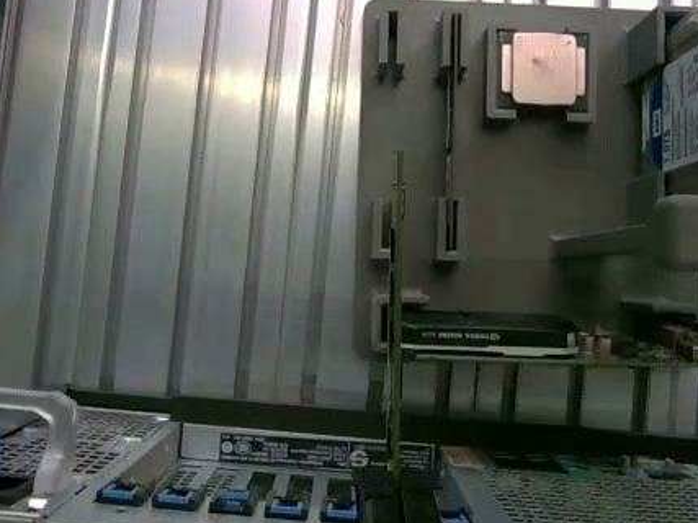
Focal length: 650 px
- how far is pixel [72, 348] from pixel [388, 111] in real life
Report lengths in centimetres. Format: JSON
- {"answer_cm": 23.3}
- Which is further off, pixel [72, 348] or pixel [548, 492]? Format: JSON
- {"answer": "pixel [72, 348]"}
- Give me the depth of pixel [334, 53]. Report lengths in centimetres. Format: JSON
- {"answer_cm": 39.1}
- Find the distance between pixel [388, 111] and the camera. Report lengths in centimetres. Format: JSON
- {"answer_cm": 38.2}
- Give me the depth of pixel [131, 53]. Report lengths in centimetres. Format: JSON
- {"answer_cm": 38.9}
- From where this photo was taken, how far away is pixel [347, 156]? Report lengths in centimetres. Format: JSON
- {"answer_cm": 38.8}
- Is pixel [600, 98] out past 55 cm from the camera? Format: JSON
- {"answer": false}
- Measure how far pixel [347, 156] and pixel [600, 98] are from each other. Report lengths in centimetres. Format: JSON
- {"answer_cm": 15.7}
